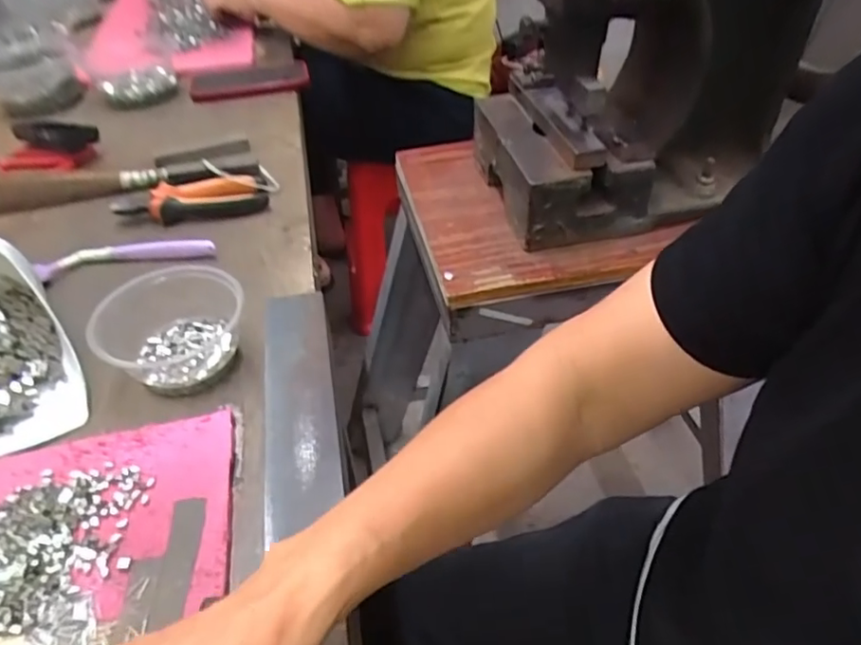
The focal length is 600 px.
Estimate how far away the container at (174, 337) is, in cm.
45.6
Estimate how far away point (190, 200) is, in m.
0.60
